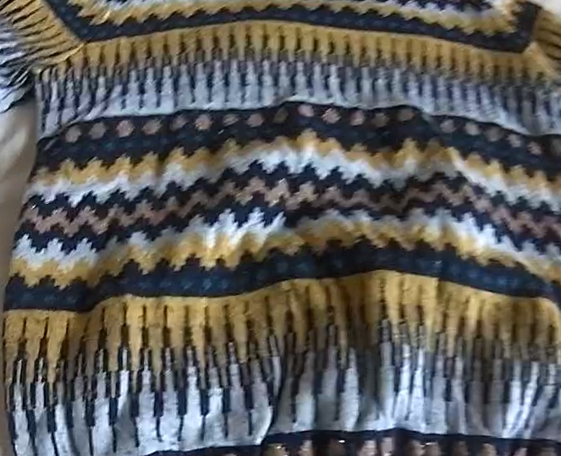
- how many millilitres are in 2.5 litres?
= 2500 millilitres
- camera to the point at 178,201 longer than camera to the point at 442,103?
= no
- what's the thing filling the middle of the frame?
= It's a patterned knitted garment that looks like a sweater.
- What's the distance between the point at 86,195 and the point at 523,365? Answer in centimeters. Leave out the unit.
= 28.4
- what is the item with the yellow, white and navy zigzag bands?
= It's a knitted sweater.
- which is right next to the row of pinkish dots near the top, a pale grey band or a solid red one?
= The pale grey band
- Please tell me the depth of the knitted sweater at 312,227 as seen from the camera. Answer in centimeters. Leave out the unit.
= 38.0
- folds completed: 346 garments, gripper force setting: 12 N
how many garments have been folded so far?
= 346 garments
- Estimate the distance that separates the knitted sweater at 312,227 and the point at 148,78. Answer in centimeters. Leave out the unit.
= 16.5
